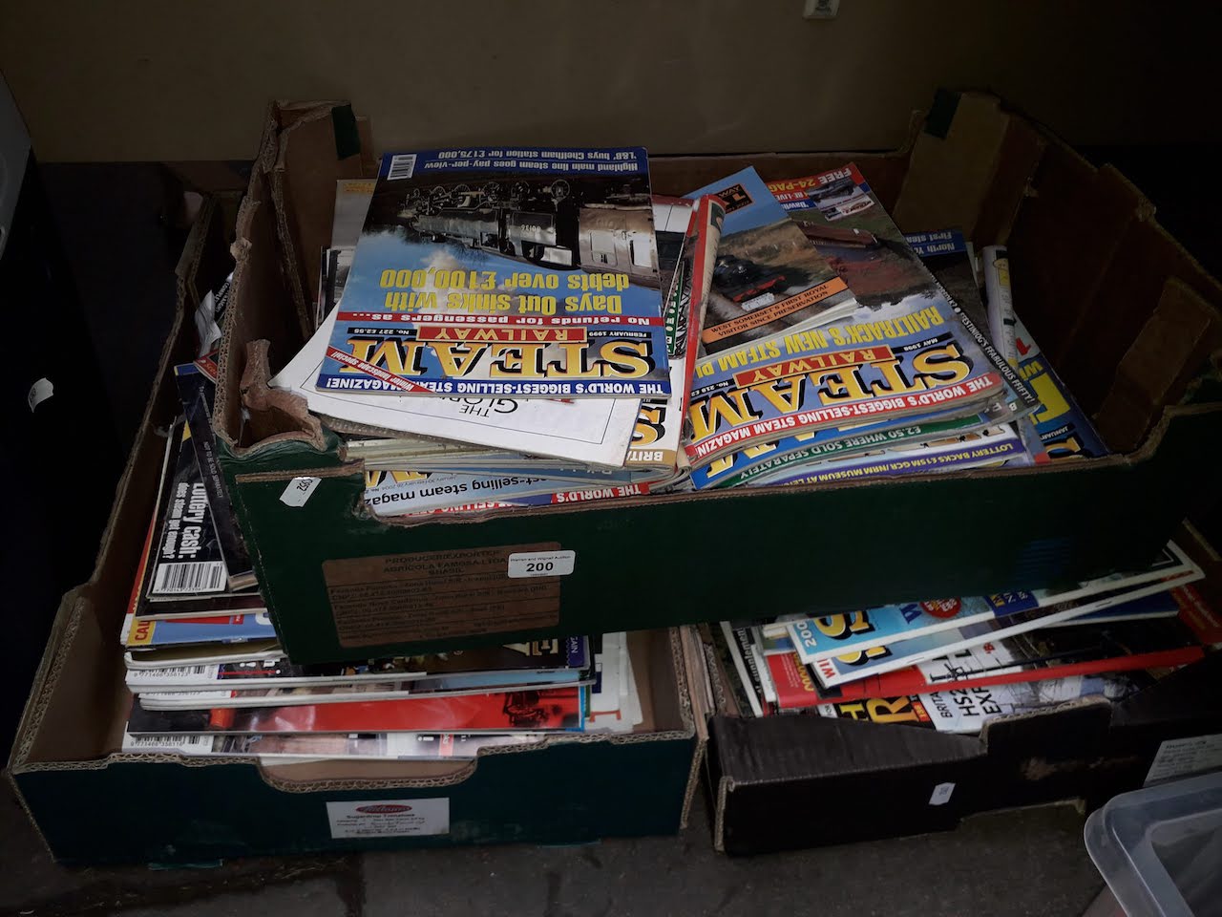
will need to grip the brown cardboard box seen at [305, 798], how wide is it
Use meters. 0.399 m
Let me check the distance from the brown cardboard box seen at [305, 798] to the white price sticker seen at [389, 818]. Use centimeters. 5.5 cm
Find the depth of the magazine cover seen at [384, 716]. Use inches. 34.8 in
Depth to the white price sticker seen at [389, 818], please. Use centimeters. 86.0 cm
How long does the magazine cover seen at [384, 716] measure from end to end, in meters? 0.285 m
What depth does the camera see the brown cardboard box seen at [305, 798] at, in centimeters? 83.6 cm
